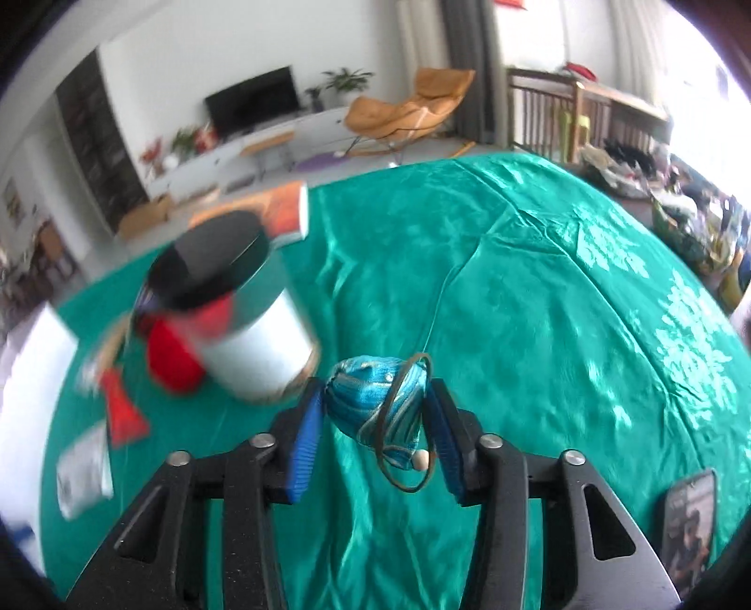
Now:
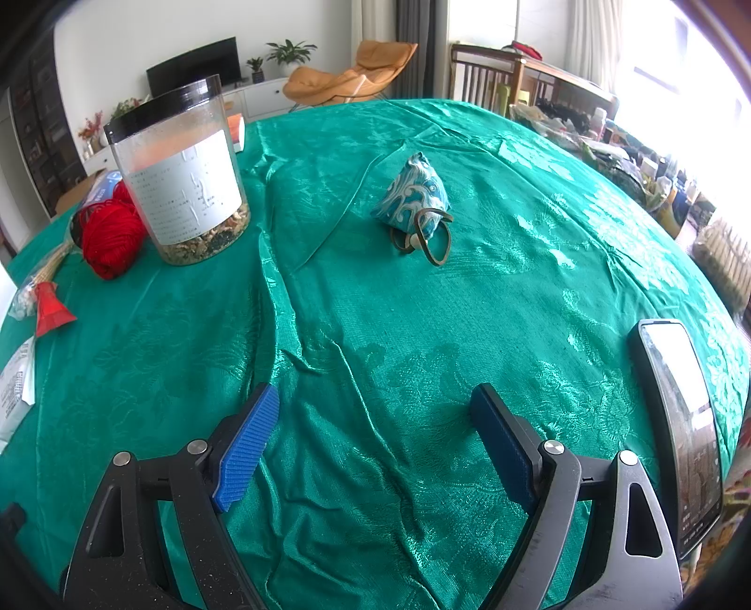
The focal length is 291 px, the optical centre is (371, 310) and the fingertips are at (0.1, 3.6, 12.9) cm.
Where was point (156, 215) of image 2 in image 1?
[223, 372]
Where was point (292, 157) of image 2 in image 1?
[360, 258]
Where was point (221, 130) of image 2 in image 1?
[280, 293]
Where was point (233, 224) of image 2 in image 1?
[305, 375]
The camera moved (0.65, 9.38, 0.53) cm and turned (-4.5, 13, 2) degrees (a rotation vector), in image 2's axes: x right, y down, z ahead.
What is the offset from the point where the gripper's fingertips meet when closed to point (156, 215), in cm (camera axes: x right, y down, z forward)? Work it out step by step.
Match in image 1: (223, 372)
Lens distortion: too large to triangulate
Estimated depth: about 13.9 cm
Right of the camera: about -13.7 cm
Down from the camera: about -6.0 cm
Offset = (right, down, depth) - fingertips = (-13.7, -6.0, 13.9) - (0.1, 3.6, 12.9) = (-13.8, -9.6, 1.0) cm
Between the fingers? no
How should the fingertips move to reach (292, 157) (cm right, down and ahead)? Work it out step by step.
Match in image 1: (360, 258)
Lens distortion: too large to triangulate
Estimated depth: about 27.3 cm
Right of the camera: about -8.5 cm
Down from the camera: about -16.5 cm
Offset = (right, down, depth) - fingertips = (-8.5, -16.5, 27.3) - (0.1, 3.6, 12.9) = (-8.6, -20.1, 14.4) cm
Between the fingers? no
